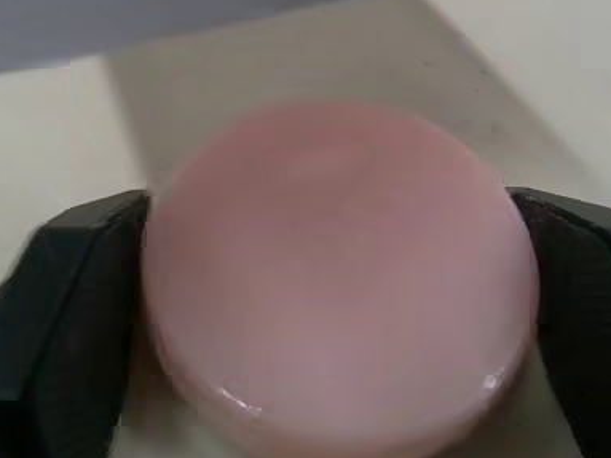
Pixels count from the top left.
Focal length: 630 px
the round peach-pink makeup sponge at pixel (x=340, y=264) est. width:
0.054 meters.
